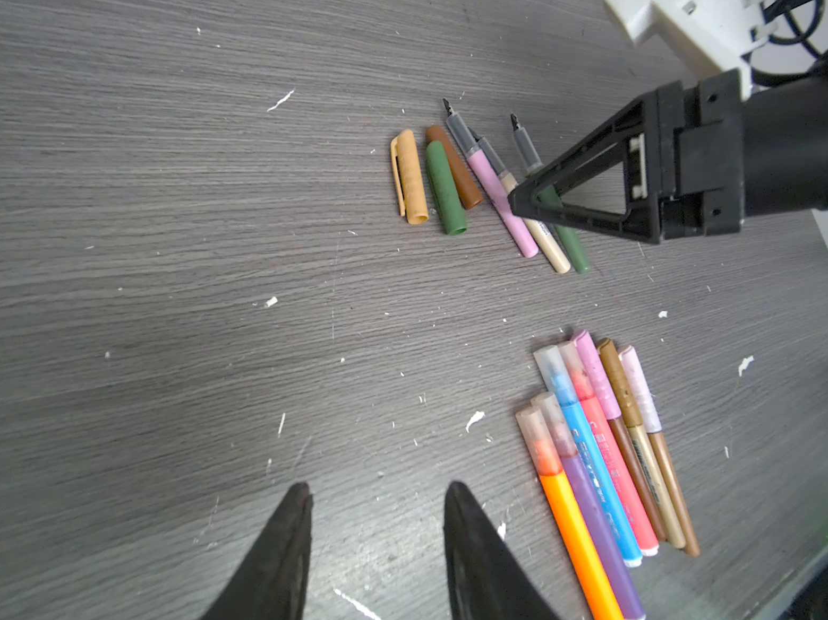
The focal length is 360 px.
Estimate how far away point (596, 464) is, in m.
0.23
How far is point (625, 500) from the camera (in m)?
0.23
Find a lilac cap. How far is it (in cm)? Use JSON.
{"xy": [583, 341], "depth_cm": 24.8}
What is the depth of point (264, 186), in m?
0.20
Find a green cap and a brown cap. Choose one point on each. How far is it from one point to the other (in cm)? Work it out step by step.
Green cap: at (438, 171), depth ≈ 23.3 cm
Brown cap: at (467, 189), depth ≈ 24.2 cm
Gap in the image plane ≈ 2.2 cm
Depth gap = 24.2 - 23.3 = 0.9 cm
Straight-line distance = √(gap in the image plane² + depth gap²) = √(2.2² + 0.9²) = 2.4 cm
